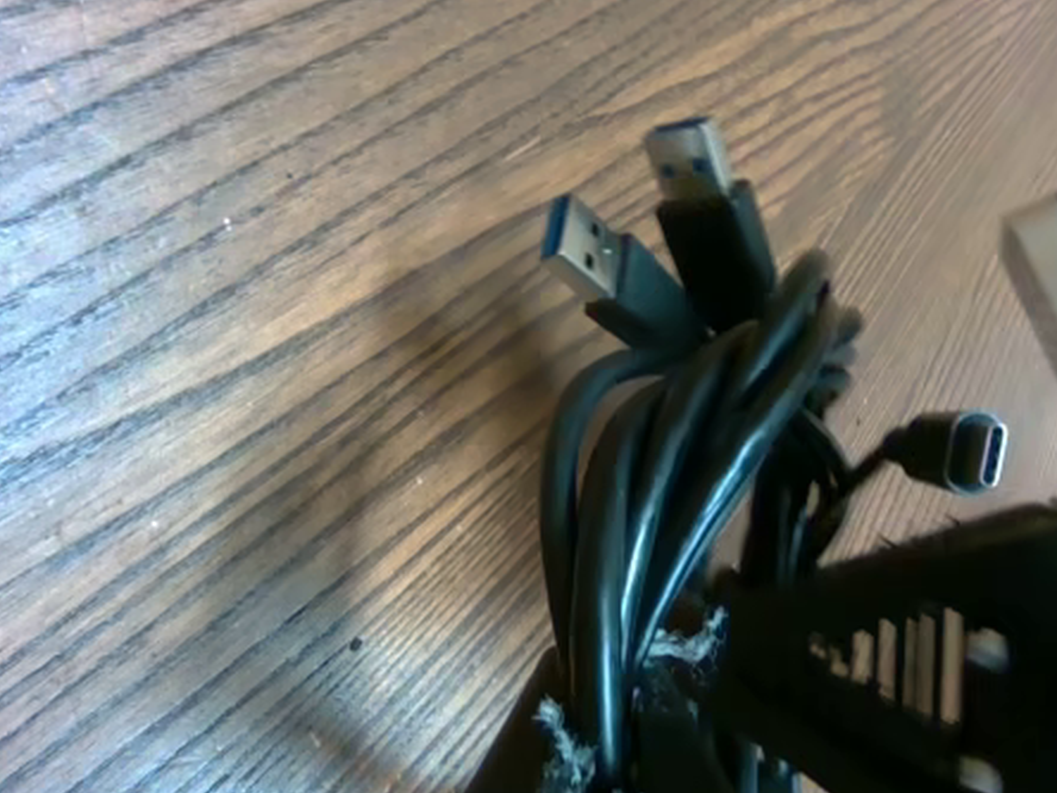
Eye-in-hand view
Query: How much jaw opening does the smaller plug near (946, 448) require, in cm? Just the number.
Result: 1.5
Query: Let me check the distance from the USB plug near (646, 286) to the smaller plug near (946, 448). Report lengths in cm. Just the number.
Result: 6.6
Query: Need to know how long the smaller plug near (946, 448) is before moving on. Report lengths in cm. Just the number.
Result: 2.2
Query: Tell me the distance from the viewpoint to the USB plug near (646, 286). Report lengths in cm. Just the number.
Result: 14.0
